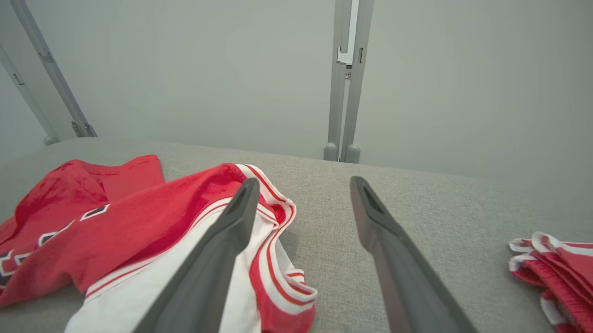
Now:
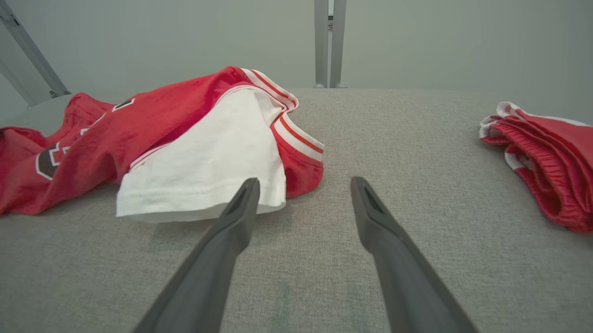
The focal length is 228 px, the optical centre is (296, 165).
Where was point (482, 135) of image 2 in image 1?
[512, 267]
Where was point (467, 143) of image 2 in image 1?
[494, 272]
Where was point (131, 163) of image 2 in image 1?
[89, 288]
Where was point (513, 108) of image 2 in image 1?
[553, 244]
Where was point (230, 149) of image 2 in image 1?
hidden
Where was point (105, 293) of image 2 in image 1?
out of view
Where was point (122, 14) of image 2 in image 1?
[145, 62]
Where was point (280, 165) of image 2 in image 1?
[257, 328]
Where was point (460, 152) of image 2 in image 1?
[486, 288]
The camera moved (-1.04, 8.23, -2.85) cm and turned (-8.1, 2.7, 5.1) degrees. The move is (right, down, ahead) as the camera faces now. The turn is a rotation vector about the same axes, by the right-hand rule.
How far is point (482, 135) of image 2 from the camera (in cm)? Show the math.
Same point in image 1: (512, 267)
Lens distortion: too large to triangulate
Depth by eye ≈ 25.2 cm
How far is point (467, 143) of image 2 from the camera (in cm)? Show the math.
Same point in image 1: (494, 272)
Lens distortion: too large to triangulate
Depth by eye ≈ 26.4 cm
